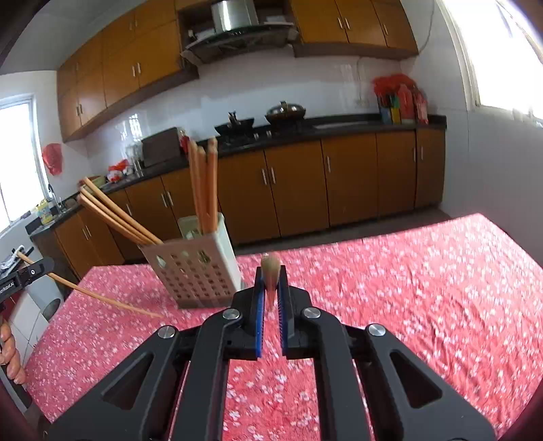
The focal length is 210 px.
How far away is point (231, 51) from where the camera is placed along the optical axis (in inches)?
50.99

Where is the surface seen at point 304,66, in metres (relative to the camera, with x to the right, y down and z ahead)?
(0.298, -1.370, 1.482)

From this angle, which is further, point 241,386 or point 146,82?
point 146,82

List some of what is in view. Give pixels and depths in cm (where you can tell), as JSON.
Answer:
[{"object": "red floral tablecloth", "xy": [407, 288], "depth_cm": 27.4}, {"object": "cream perforated utensil holder", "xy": [197, 271], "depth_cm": 28.6}, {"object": "dark counter", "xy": [339, 123]}]

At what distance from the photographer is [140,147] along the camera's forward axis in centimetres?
166.9

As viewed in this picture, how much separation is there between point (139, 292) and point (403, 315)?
0.505 meters

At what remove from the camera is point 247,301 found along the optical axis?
9.0 centimetres

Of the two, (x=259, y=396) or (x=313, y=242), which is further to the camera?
(x=313, y=242)

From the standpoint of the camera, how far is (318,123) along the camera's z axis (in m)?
1.708

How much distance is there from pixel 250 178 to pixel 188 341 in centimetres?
134.4

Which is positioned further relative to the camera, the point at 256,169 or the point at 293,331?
the point at 256,169

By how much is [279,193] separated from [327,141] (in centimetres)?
48.0

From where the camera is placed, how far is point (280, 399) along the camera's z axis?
0.173 m

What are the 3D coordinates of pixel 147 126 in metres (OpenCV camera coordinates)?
(-1.228, -0.933, 1.659)

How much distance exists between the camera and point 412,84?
126.0 cm

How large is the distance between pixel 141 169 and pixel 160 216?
0.658m

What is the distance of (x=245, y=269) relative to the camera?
40.4cm

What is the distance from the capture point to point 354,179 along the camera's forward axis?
138.4cm
